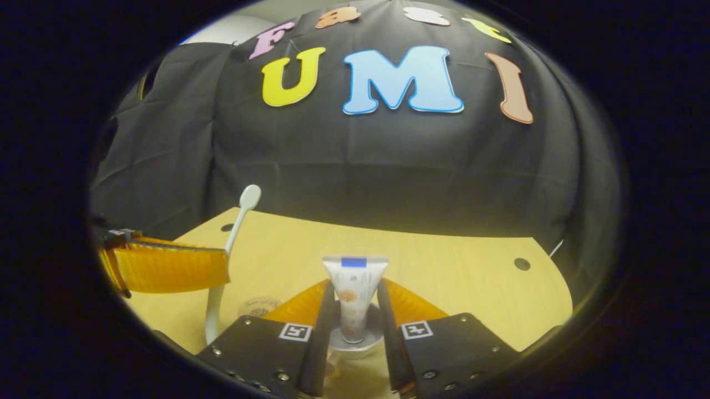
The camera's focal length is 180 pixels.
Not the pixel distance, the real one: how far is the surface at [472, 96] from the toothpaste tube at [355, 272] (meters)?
about 0.550 meters
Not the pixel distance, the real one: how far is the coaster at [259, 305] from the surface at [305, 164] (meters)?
about 0.492 meters
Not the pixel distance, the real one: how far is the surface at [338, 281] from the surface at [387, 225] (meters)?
about 0.431 meters
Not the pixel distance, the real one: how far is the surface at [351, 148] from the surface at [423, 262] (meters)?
about 0.399 meters
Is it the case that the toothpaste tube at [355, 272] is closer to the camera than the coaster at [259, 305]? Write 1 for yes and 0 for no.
1
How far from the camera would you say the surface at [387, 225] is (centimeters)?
about 53.6 centimeters
